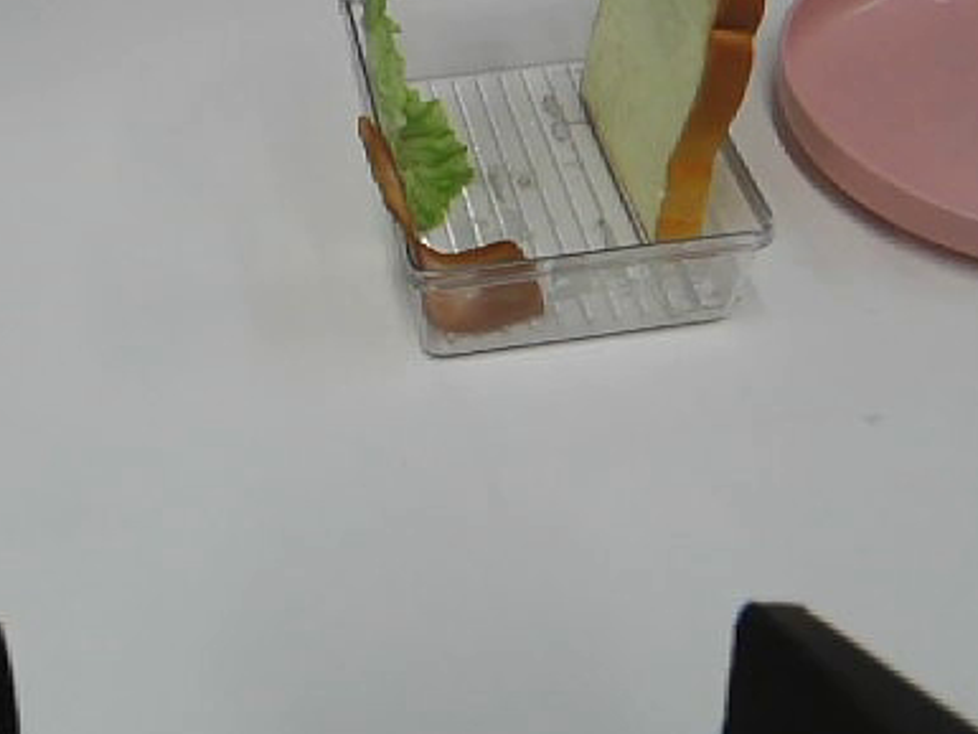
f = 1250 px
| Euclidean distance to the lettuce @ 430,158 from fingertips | 42.8 centimeters |
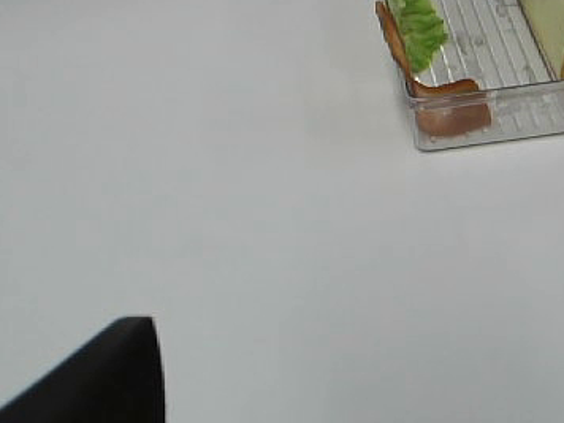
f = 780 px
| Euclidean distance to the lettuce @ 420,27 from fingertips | 43.7 centimeters |
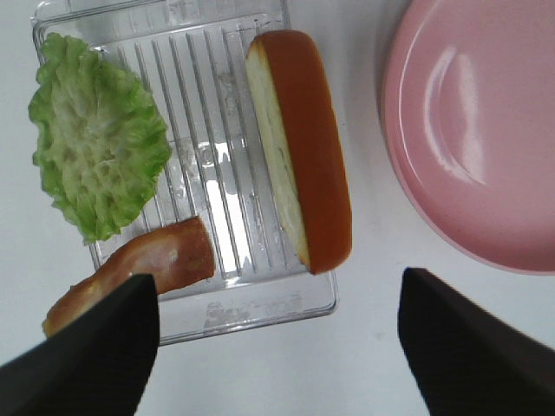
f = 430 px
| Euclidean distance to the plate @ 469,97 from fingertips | 21.7 centimeters |
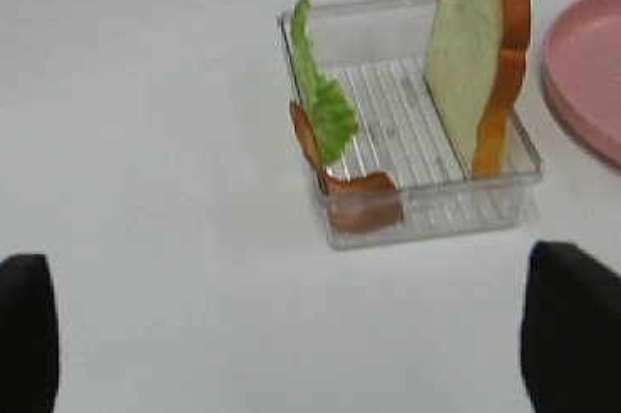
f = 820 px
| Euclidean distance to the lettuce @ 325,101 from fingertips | 44.3 centimeters |
